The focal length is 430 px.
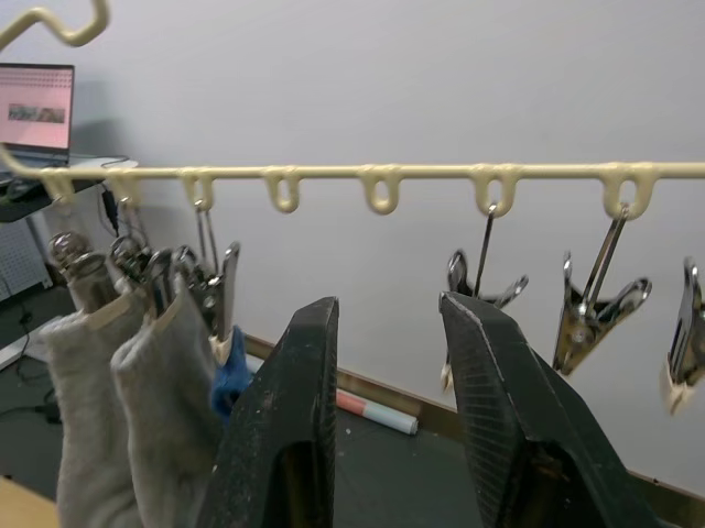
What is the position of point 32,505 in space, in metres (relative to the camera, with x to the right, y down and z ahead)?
(-0.227, 0.176, 0.301)

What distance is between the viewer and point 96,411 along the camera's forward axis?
22.1 cm

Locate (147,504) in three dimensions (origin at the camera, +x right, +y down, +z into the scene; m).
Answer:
(-0.103, 0.124, 0.213)

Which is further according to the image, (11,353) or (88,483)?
(11,353)

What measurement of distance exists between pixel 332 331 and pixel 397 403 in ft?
3.74

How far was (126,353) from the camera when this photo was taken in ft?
0.64

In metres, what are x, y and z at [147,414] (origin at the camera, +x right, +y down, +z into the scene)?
(-0.098, 0.075, 0.204)

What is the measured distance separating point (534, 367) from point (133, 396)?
0.19 meters

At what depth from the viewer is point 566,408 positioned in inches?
2.52

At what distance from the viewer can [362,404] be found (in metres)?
1.16

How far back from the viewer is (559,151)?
28.38 inches

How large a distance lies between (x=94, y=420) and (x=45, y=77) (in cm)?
116.4

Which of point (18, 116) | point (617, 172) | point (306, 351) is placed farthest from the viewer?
point (18, 116)

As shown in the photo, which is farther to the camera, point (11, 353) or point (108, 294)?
point (11, 353)

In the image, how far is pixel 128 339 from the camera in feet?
0.72

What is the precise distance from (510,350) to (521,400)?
0.035 ft

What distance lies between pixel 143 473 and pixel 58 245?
0.12 metres

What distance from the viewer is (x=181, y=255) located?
0.21m

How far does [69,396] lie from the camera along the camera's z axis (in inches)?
8.46

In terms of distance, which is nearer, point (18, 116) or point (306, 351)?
point (306, 351)

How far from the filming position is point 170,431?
21.6cm

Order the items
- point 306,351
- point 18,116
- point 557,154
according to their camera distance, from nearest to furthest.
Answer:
point 306,351 < point 557,154 < point 18,116
